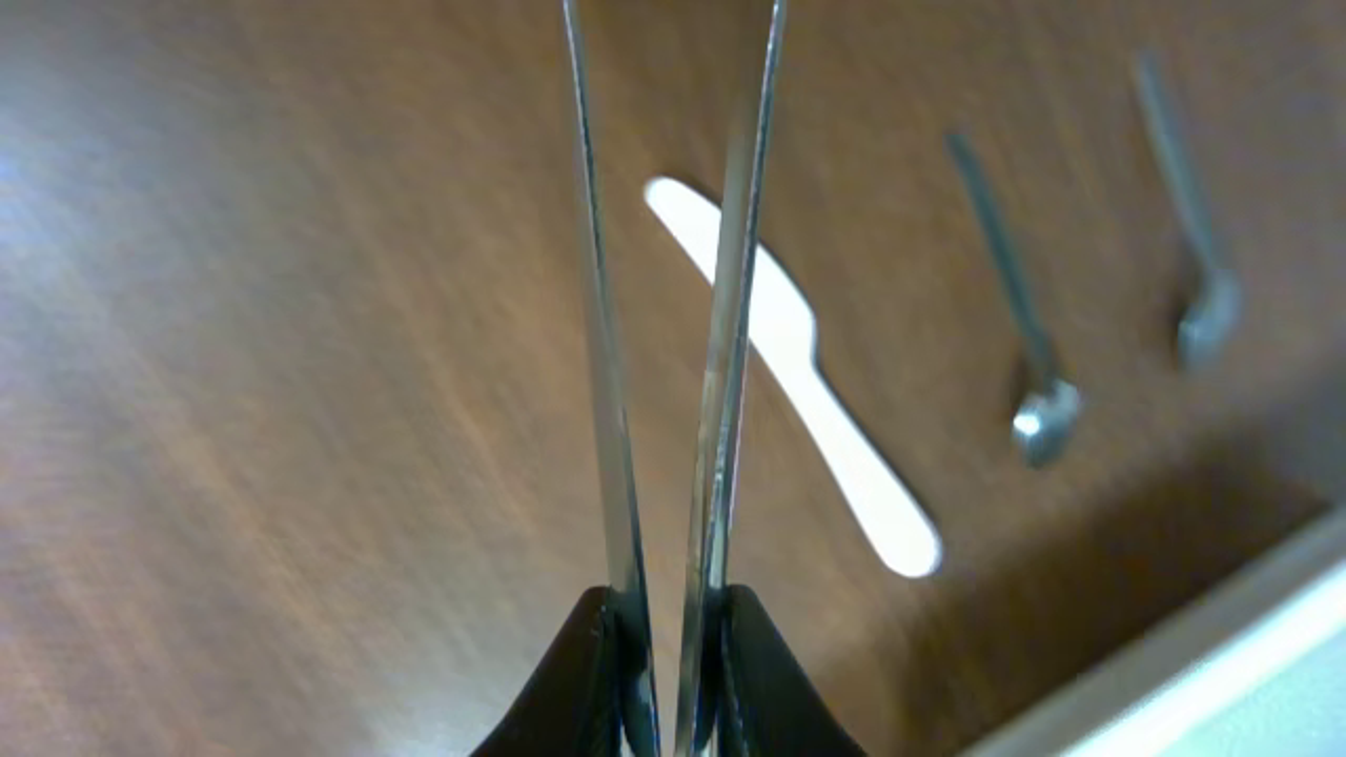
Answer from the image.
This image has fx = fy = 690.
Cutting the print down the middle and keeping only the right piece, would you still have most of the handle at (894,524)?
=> yes
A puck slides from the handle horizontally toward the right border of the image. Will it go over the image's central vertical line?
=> no
